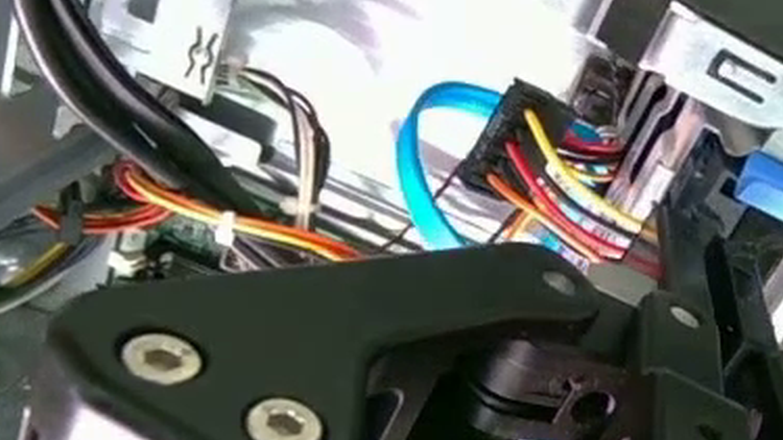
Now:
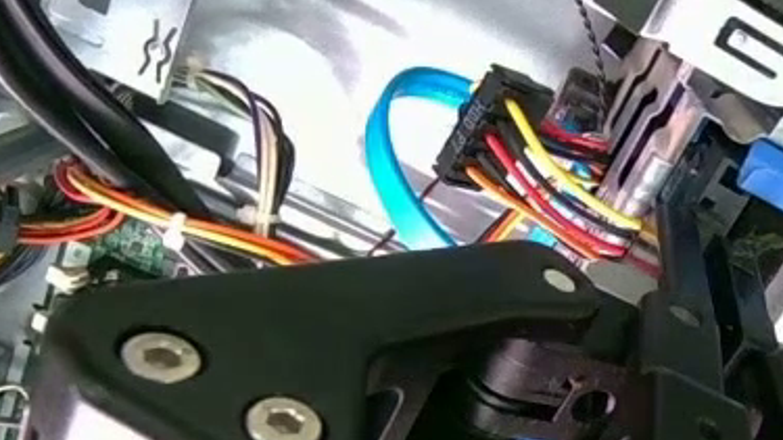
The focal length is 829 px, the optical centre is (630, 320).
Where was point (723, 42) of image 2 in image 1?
[714, 72]
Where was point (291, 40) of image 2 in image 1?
[323, 31]
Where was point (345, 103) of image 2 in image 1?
[376, 84]
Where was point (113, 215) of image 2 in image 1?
[167, 210]
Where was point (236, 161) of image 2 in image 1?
[277, 147]
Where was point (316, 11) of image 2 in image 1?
[345, 3]
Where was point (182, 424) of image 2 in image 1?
on the gripper
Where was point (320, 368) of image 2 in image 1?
on the gripper
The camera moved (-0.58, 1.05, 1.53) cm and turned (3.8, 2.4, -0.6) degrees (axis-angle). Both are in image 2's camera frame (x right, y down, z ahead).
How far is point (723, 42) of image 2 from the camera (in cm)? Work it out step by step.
Same point in image 1: (714, 72)
Lens distortion: small
With the camera's turn undone = (714, 72) rotated by (-3.8, -2.4, 0.6) degrees = (680, 132)
Disparity in y = 132 − 42 = 90 px
Pixels from centre = 132 − 320 = -188 px
Depth = (focal length × move down − pixels from centre × move ahead) ÷ disparity = (829 × 1.05 − (-188) × 1.53) ÷ 90 = (870.45 − (-287.64)) ÷ 90 = 1158.09 ÷ 90 = 12.9 cm
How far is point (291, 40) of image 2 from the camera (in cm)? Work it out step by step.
Same point in image 1: (323, 31)
Lens distortion: small
With the camera's turn undone = (323, 31) rotated by (-3.8, -2.4, 0.6) degrees = (293, 84)
Disparity in y = 84 − 40 = 44 px
Pixels from centre = 84 − 320 = -236 px
Depth = (focal length × move down − pixels from centre × move ahead) ÷ disparity = (829 × 1.05 − (-236) × 1.53) ÷ 44 = (870.45 − (-361.08)) ÷ 44 = 1231.53 ÷ 44 = 28.0 cm
